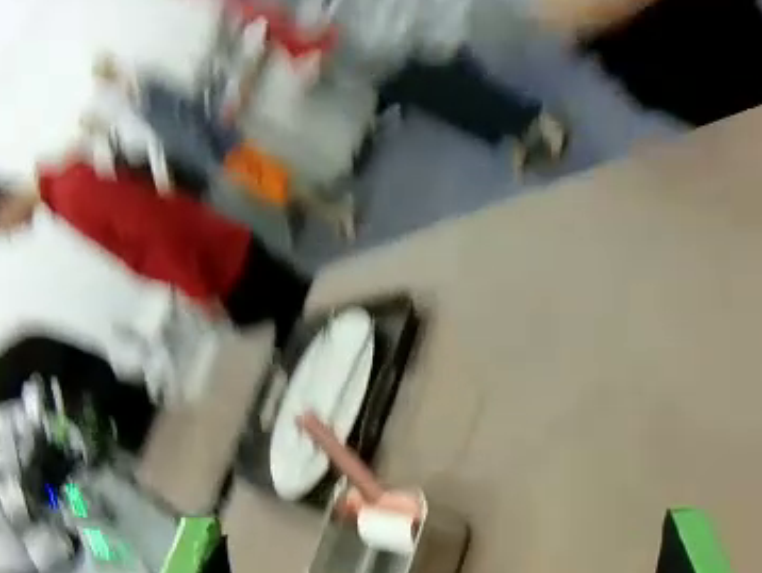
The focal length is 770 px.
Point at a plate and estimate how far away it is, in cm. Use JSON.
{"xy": [333, 375], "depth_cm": 99.9}
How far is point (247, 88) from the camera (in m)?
3.87
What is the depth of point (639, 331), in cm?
58.7
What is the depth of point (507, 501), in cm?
62.5
